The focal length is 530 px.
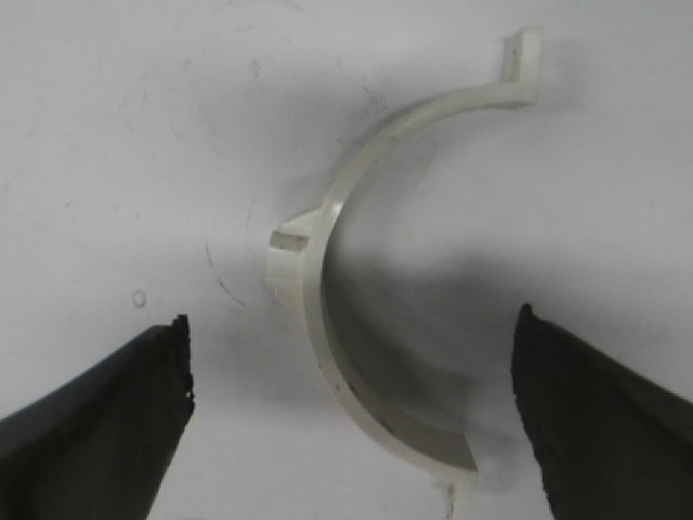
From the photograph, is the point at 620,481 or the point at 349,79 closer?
the point at 620,481

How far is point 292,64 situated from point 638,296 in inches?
5.44

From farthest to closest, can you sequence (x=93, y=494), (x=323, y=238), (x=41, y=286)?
1. (x=41, y=286)
2. (x=323, y=238)
3. (x=93, y=494)

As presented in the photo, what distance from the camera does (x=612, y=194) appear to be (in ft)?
0.577

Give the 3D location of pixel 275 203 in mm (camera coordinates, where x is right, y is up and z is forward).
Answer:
(-24, 11, 179)

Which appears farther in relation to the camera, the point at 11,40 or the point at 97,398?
the point at 11,40

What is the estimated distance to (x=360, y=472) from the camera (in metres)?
0.189

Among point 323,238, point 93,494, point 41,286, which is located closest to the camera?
point 93,494

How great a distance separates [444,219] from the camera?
0.178 meters

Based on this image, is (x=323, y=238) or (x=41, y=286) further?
(x=41, y=286)

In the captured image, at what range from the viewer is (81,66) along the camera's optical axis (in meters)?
0.175

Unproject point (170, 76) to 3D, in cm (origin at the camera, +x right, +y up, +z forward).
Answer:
(-5.8, 5.2, 17.5)

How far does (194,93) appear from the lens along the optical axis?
175 millimetres

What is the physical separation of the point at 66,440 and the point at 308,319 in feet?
0.315

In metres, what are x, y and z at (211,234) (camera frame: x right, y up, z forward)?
(-0.046, 0.000, 0.180)

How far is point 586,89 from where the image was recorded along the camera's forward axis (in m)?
0.173

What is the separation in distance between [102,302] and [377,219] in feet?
0.324

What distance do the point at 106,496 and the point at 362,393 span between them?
0.101m

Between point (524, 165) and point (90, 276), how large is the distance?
5.95 inches

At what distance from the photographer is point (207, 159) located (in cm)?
17.7

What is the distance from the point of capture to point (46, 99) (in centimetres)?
17.6

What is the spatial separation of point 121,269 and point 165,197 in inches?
1.14

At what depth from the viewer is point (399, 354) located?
7.26 inches
